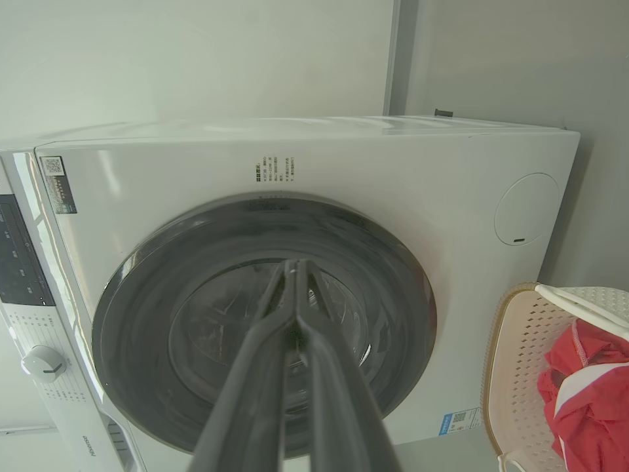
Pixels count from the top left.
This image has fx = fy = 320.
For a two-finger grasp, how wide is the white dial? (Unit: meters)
0.057 m
